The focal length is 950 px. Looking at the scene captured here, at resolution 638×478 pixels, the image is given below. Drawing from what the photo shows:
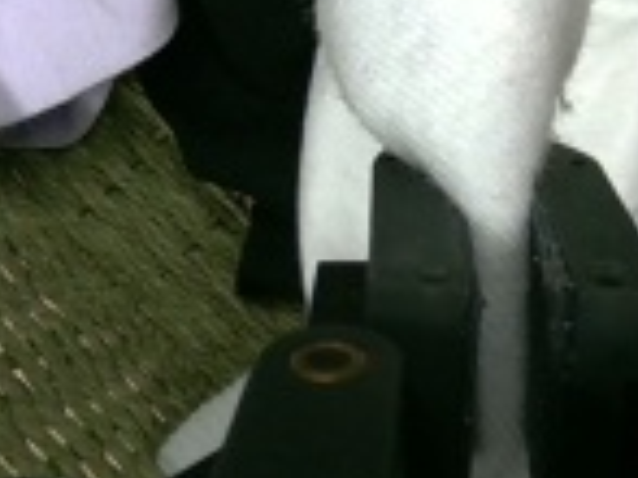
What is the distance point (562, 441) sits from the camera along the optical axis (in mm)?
79

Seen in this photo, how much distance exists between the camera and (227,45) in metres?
0.240

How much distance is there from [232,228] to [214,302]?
22mm

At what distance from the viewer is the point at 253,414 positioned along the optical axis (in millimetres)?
67

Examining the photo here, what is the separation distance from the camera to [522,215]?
0.095 m

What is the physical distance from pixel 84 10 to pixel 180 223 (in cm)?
6.8

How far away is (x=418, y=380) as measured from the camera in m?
0.080

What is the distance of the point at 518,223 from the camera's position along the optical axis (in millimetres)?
95

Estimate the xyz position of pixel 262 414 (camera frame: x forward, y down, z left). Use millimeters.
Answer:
(67, 12, 4)

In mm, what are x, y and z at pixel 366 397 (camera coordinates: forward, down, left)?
(68, 11, -4)

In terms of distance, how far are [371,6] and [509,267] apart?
3.0 cm

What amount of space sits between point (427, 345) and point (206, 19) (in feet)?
0.587

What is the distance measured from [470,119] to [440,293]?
0.022 meters

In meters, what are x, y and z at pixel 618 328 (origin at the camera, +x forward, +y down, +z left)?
(0.076, 0.007, -0.024)

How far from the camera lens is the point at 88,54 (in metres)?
0.233

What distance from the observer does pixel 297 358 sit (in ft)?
0.243

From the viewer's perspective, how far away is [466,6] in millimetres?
92

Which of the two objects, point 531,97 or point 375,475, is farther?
point 531,97

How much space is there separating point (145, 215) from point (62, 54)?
0.056 metres
